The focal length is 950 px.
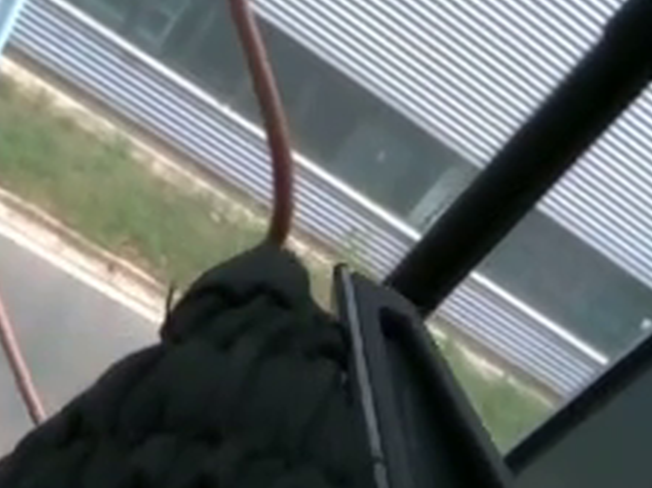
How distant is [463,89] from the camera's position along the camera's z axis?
0.759 metres

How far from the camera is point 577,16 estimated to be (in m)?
0.731

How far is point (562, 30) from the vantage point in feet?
2.414

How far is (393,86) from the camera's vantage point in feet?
2.491

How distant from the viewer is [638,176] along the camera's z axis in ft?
2.563
